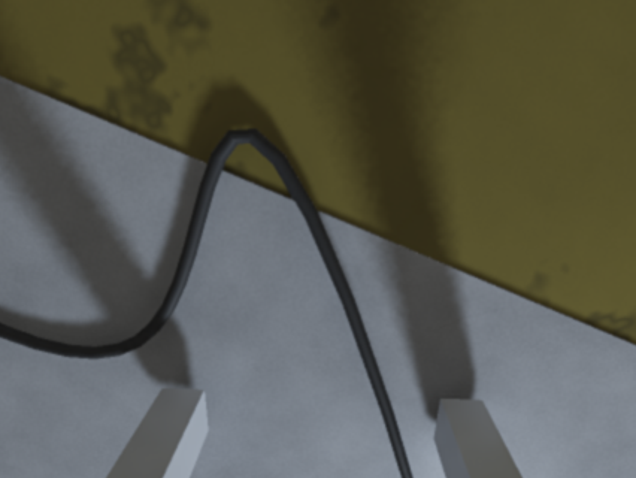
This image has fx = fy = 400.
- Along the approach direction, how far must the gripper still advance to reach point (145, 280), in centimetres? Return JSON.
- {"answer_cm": 0.6}
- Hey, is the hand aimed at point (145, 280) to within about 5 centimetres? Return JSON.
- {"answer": false}
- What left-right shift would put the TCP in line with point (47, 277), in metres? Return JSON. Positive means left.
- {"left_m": 0.087}
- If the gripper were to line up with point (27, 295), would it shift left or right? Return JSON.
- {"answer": "left"}
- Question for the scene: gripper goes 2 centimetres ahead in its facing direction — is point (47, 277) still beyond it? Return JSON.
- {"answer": false}
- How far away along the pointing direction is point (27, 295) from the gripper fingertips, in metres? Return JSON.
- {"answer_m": 0.008}
